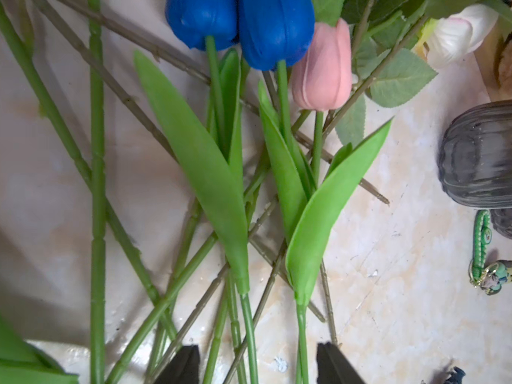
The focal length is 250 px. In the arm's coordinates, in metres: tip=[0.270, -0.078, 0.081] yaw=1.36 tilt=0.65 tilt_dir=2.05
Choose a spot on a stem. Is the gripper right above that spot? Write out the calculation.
Stem: pixel (216, 89)
Spot straight below the gripper: (198, 294)
Gap right in the image ≈ 0.003 m
Gap up in the image ≈ 0.107 m
Image right, in the arm's axes = (cos(yaw), sin(yaw)) = (cos(1.36), sin(1.36)) = (0.209, 0.978)
Image up, in the arm's axes = (-sin(yaw), cos(yaw)) = (-0.978, 0.209)
Move = gap right × image right + gap up × image up = 0.003 × (0.209, 0.978) + 0.107 × (-0.978, 0.209) = (-0.104, 0.025) m
New position = tip + move = (0.270, -0.078) + (-0.104, 0.025) = (0.166, -0.053) m
Length of the move = √((-0.104)² + 0.025²) = 0.107 m
Lined up (within 0.02 m)? 0.107 ≥ 0.02, so no
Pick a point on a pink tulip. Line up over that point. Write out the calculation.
Pink tulip: pixel (321, 78)
Spot straight below the gripper: (198, 294)
Gap right in the image ≈ 0.055 m
Gap up in the image ≈ 0.116 m
Image right, in the arm's axes = (cos(yaw), sin(yaw)) = (cos(1.36), sin(1.36)) = (0.209, 0.978)
Image up, in the arm's axes = (-sin(yaw), cos(yaw)) = (-0.978, 0.209)
Move = gap right × image right + gap up × image up = 0.055 × (0.209, 0.978) + 0.116 × (-0.978, 0.209) = (-0.102, 0.078) m
New position = tip + move = (0.270, -0.078) + (-0.102, 0.078) = (0.168, 0.000) m
Length of the move = √((-0.102)² + 0.078²) = 0.128 m
Lined up already (within 0.02 m)? 0.128 ≥ 0.02, so no
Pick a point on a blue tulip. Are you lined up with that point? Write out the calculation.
Blue tulip: pixel (199, 14)
Spot straight below the gripper: (198, 294)
Gap right in the image ≈ -0.009 m
Gap up in the image ≈ 0.130 m
Image right, in the arm's axes = (cos(yaw), sin(yaw)) = (cos(1.36), sin(1.36)) = (0.209, 0.978)
Image up, in the arm's axes = (-sin(yaw), cos(yaw)) = (-0.978, 0.209)
Move = gap right × image right + gap up × image up = -0.009 × (0.209, 0.978) + 0.130 × (-0.978, 0.209) = (-0.129, 0.018) m
New position = tip + move = (0.270, -0.078) + (-0.129, 0.018) = (0.141, -0.060) m
Length of the move = √((-0.129)² + 0.018²) = 0.130 m
Lined up (within 0.02 m)? 0.130 ≥ 0.02, so no
